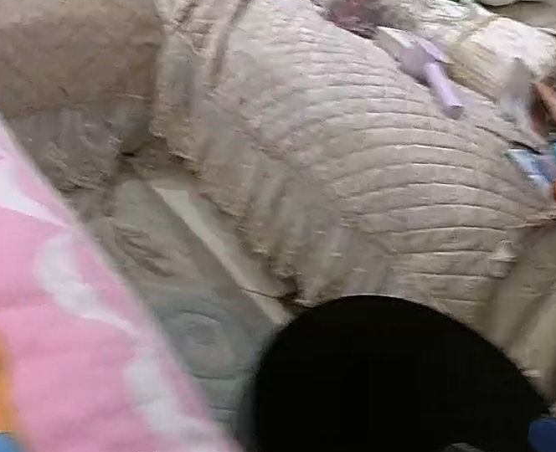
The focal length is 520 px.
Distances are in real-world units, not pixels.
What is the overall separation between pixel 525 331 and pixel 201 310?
0.55 meters

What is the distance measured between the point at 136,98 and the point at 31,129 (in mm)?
241

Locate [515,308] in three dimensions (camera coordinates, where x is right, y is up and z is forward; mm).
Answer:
(316, -97, 630)

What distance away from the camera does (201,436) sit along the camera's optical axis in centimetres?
17.8

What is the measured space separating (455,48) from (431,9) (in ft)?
0.46

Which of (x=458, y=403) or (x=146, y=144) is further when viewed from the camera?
(x=146, y=144)

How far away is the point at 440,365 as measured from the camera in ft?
1.04

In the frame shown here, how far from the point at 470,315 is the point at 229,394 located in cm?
39.3

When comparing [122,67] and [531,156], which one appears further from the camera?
[122,67]

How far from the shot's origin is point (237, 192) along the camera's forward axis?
3.306 ft

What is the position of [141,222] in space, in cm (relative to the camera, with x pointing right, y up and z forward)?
(-28.1, 1.4, 104.4)

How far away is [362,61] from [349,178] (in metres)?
0.26

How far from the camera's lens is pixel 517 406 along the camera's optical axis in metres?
0.29

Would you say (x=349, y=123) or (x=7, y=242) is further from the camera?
(x=349, y=123)

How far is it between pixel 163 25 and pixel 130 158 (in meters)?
0.32

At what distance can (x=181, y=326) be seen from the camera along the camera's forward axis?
2.841 ft

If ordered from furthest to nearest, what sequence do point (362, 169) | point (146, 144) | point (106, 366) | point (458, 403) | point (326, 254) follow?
point (146, 144) → point (326, 254) → point (362, 169) → point (458, 403) → point (106, 366)

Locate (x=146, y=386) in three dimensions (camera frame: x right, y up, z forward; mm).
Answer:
(-49, -58, 181)

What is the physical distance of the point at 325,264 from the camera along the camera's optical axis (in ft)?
2.75

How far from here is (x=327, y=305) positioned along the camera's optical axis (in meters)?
0.29

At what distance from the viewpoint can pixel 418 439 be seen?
1.084 ft

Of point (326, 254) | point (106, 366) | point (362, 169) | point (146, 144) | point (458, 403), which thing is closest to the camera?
point (106, 366)

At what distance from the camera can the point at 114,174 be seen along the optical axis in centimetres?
113.3
